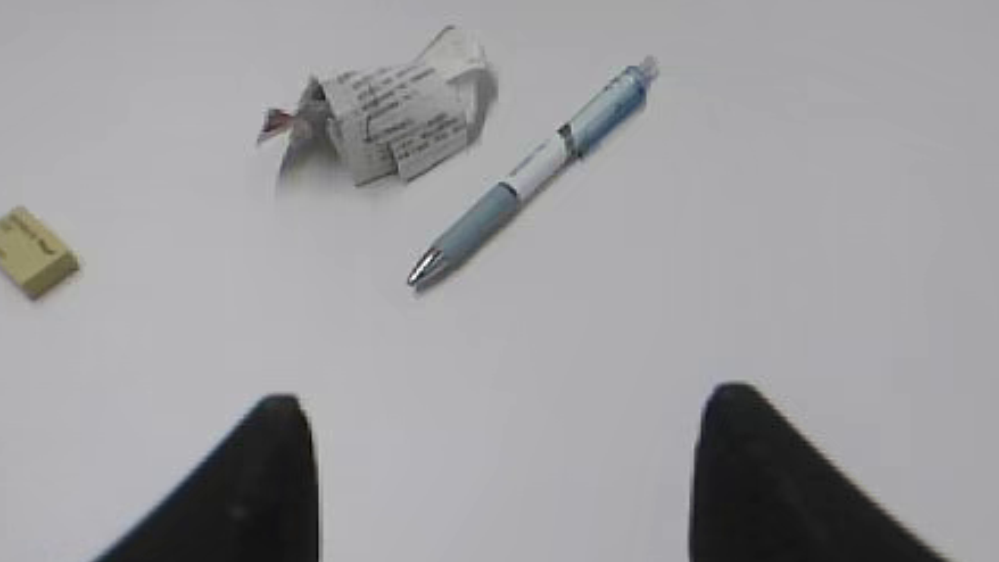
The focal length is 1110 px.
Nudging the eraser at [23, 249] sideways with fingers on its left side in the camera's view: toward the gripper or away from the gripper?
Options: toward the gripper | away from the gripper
toward the gripper
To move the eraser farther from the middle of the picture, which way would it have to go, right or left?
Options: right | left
left
